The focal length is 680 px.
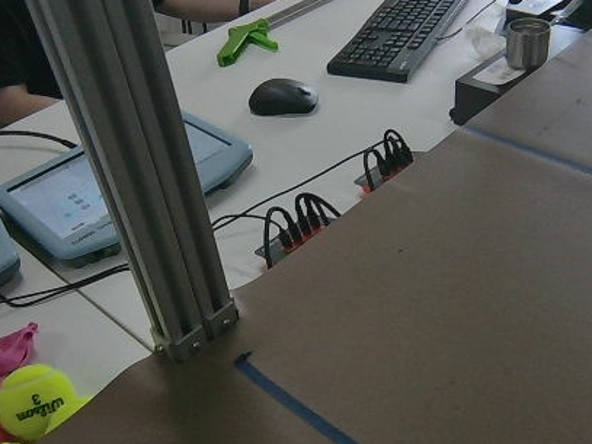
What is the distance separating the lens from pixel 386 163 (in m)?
0.810

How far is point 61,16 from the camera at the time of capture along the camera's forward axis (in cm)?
38.2

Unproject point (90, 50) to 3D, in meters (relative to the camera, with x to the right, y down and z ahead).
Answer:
(-0.119, -0.099, 0.399)

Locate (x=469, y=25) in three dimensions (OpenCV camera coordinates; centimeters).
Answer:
(30.7, -34.8, 120.6)

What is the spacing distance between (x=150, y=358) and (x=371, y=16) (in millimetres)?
917

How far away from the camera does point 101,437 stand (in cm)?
48.5

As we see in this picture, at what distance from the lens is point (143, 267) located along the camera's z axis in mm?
483

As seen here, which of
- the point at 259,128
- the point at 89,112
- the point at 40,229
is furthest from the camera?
the point at 259,128

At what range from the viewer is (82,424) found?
1.624ft

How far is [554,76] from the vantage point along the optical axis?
837mm

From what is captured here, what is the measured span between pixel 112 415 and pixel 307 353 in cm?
15.3

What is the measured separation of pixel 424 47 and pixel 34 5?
2.815ft

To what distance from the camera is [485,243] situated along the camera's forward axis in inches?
23.94

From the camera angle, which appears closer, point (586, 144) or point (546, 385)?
point (546, 385)

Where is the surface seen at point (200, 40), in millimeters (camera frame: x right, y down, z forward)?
(-183, -347, 1309)

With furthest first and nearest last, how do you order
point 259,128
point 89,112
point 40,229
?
point 259,128
point 40,229
point 89,112

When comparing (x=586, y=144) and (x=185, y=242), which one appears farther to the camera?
(x=586, y=144)

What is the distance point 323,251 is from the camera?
623 mm

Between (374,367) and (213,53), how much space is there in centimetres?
87.8

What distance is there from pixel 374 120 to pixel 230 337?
1.758 ft

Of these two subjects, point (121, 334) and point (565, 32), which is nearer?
point (121, 334)

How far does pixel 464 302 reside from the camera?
0.554m

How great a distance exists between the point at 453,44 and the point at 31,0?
0.913 metres
